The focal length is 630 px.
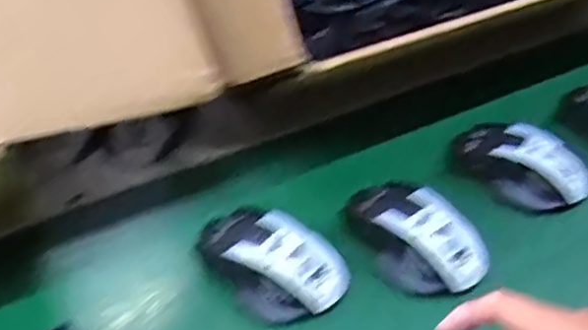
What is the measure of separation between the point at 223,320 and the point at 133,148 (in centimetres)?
20.3

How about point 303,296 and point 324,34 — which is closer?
point 303,296

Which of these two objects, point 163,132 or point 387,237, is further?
point 163,132

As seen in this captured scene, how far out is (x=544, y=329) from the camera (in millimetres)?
335

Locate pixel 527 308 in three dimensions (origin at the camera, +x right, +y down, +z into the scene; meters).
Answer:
(0.130, 0.080, 0.349)

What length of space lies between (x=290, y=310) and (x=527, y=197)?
229 millimetres

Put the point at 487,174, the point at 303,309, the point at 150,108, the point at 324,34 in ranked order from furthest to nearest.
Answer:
the point at 324,34
the point at 487,174
the point at 150,108
the point at 303,309

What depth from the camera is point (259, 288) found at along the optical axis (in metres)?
0.440

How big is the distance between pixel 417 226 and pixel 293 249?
0.094 meters

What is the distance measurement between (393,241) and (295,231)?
0.071 metres

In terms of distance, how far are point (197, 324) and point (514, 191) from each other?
28.0 cm

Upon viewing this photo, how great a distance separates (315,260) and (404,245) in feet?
0.212

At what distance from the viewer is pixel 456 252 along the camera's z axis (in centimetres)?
45.6

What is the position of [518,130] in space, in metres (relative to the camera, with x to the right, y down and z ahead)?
(0.194, -0.030, 0.545)

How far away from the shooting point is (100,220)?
689mm

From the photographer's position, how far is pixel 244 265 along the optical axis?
0.438 m

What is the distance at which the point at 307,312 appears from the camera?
43.0cm

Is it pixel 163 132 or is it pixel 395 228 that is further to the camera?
pixel 163 132

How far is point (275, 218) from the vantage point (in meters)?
0.473

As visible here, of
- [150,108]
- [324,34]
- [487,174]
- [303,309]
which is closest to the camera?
[303,309]

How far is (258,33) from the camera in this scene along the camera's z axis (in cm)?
48.8

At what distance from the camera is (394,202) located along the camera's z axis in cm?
48.5

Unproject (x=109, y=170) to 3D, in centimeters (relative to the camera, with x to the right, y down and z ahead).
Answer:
(-16.9, 0.5, 58.4)
